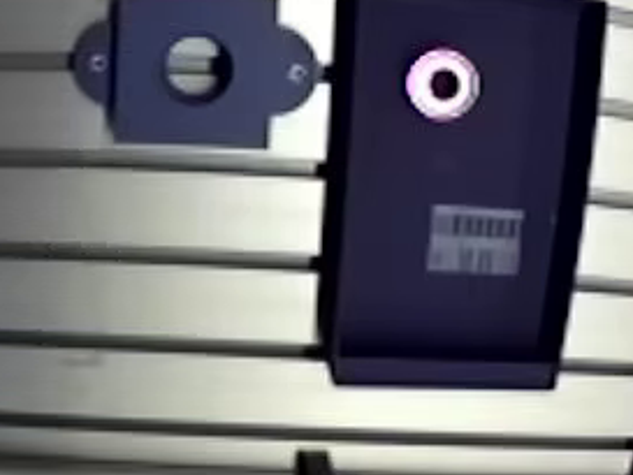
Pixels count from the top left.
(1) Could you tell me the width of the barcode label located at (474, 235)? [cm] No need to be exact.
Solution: approx. 4 cm
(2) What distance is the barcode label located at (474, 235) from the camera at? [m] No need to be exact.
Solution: approx. 0.45 m
